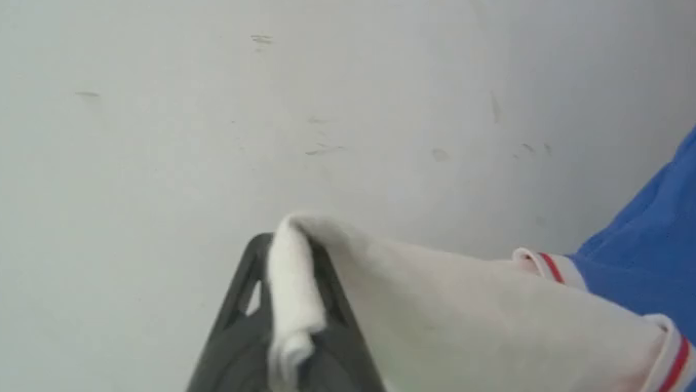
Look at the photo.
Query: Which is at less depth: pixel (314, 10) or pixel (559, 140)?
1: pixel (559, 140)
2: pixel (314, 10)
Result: 2: pixel (314, 10)
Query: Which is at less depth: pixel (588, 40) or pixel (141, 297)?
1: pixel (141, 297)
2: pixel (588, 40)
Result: 1: pixel (141, 297)
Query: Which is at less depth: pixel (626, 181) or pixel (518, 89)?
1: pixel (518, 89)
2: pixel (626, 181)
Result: 1: pixel (518, 89)
